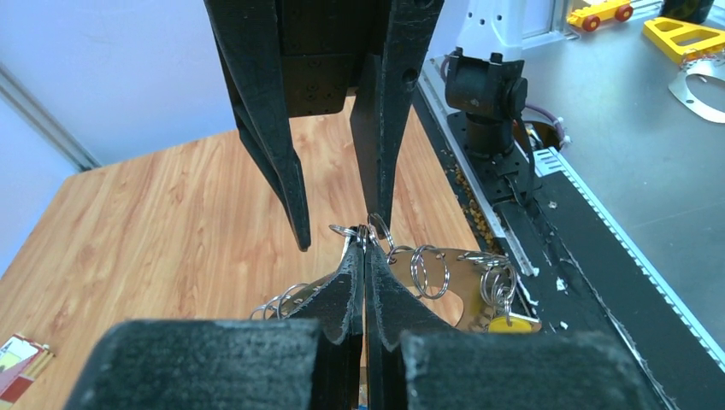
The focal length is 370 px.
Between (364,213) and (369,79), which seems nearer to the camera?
(369,79)

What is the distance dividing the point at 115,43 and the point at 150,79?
76 mm

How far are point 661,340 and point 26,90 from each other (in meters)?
1.02

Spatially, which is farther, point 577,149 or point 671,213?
point 577,149

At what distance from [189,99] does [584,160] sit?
2.325 feet

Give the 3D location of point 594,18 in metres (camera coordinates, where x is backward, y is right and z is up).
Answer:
(-0.683, 0.421, 0.356)

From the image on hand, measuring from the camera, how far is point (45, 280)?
550 millimetres

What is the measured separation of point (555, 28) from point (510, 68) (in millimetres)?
421

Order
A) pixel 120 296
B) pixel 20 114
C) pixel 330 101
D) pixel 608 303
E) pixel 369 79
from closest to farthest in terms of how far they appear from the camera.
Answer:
pixel 369 79, pixel 330 101, pixel 608 303, pixel 120 296, pixel 20 114

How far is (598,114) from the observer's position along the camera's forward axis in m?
0.54

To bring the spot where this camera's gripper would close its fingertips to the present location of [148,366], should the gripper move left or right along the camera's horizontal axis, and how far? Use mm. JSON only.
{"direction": "left", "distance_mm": 17}

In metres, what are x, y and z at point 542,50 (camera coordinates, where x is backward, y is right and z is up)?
(-0.685, 0.323, 0.295)

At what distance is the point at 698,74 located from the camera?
543 millimetres

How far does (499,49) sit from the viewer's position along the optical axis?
39.5cm

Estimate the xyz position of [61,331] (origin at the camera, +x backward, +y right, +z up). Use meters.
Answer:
(-0.477, -0.402, -0.161)

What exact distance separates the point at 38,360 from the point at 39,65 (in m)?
0.53

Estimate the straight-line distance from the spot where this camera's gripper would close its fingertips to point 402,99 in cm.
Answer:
6.8

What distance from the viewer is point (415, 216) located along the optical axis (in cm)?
48.1

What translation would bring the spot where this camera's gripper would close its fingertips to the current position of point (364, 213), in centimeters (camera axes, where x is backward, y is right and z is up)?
(-35.4, -0.5, 1.0)

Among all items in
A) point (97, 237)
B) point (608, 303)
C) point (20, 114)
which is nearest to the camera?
point (608, 303)

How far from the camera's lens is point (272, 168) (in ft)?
0.57

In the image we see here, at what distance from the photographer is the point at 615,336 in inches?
13.17

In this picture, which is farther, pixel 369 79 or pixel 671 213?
pixel 671 213

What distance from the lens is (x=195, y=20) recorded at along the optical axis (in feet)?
2.10

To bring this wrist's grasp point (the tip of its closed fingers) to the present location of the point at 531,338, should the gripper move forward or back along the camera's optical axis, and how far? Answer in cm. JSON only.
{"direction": "back", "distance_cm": 11.6}

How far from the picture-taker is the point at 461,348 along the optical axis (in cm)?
3.2

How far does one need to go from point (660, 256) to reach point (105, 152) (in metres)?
0.98
